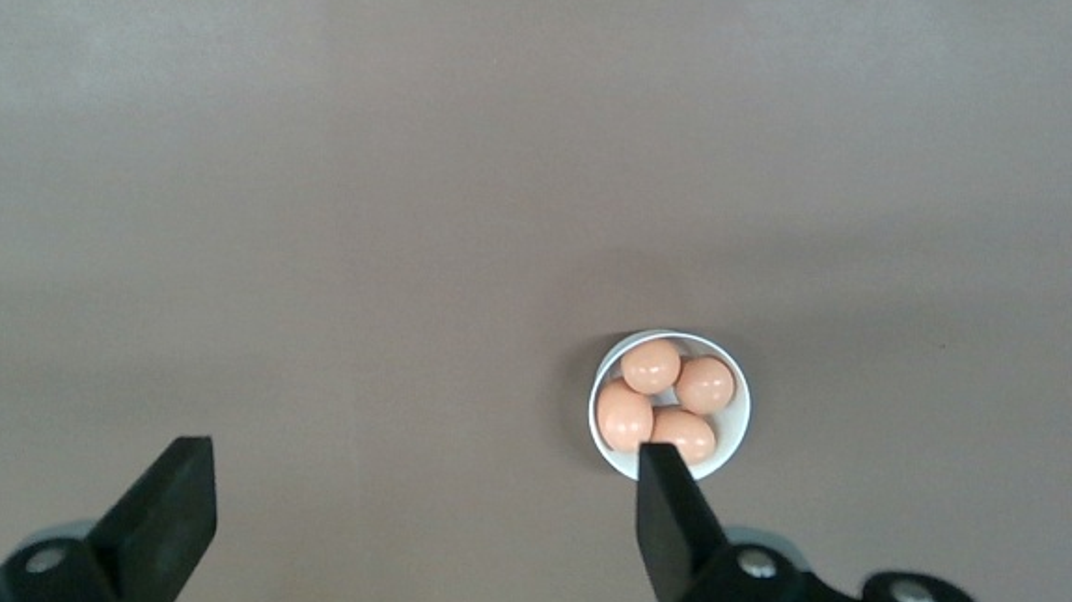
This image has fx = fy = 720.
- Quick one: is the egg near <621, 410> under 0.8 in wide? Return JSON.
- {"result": false}
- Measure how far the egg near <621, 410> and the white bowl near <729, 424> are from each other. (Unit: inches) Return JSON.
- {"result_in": 3.3}
